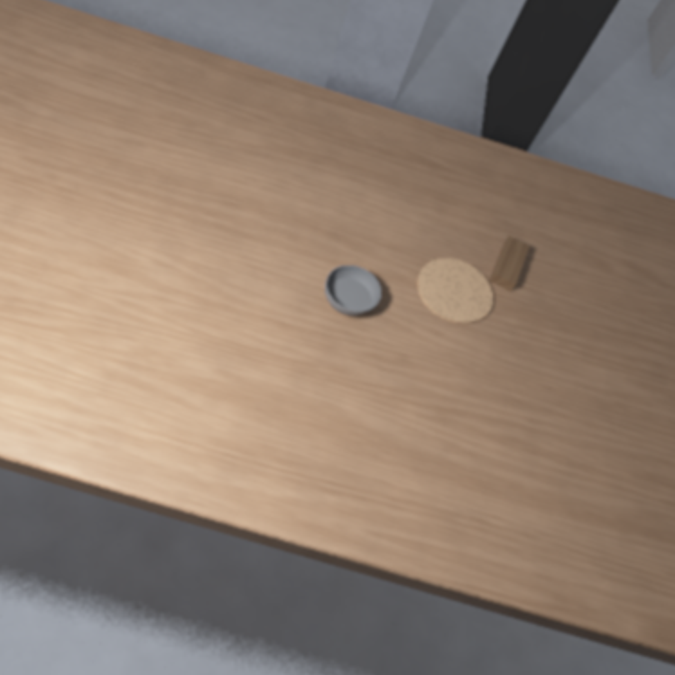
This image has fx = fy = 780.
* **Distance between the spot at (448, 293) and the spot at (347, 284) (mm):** 120 mm
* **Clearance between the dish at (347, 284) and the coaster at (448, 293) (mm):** 57 mm
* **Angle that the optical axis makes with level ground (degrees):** 54°
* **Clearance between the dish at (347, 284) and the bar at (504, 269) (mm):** 150 mm
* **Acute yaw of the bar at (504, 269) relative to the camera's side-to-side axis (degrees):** 68°
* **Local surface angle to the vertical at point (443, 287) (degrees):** 90°
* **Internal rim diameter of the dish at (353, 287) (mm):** 60 mm
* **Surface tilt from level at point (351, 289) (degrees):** 1°
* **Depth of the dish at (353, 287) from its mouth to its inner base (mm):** 17 mm
